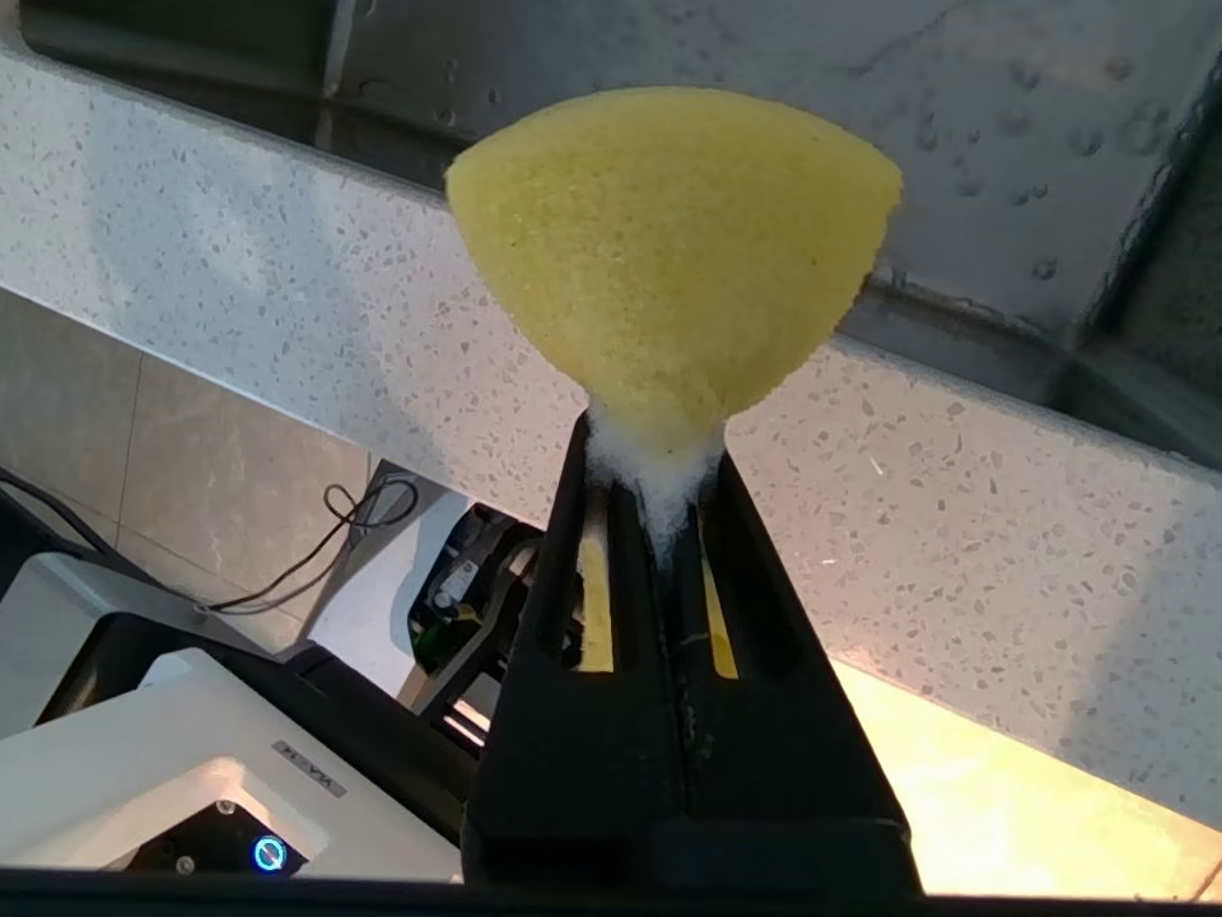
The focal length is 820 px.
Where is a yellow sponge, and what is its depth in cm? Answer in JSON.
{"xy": [672, 212], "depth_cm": 9.5}
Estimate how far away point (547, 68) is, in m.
0.49
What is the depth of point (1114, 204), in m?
0.41
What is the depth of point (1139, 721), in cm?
25.8
